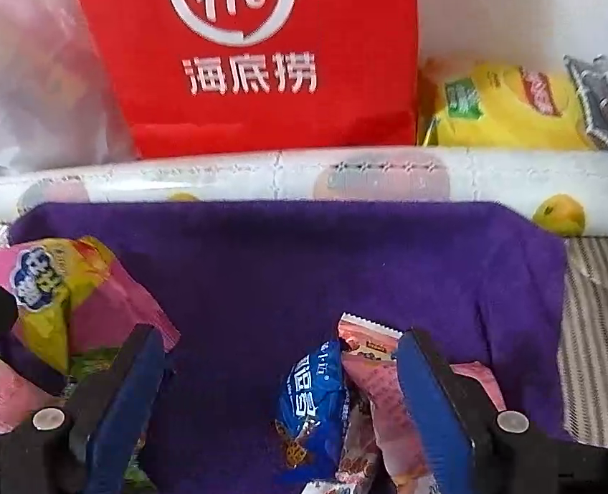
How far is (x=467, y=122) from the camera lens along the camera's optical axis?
29.0 cm

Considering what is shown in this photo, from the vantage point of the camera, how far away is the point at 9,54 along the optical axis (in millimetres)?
261

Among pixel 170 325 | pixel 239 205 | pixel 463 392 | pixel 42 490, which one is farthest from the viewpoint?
pixel 239 205

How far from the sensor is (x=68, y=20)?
1.018 feet

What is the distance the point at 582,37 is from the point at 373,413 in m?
0.366

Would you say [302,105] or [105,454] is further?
[302,105]

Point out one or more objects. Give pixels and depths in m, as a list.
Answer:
- patterned roll [272,180]: 0.272 m

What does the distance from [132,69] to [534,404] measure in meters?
0.323

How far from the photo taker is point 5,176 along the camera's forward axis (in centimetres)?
32.2

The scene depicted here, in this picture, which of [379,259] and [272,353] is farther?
[379,259]

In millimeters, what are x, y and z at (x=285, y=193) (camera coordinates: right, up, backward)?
(-11, 33, -269)

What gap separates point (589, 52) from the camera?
31.6cm

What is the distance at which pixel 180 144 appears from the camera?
1.083 feet

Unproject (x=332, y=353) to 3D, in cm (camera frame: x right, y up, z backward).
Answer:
(1.2, -4.5, -18.3)

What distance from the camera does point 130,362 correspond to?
0.093 meters

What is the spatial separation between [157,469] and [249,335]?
90 millimetres

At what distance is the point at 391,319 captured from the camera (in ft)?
0.772

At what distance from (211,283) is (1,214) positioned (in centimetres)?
21.9
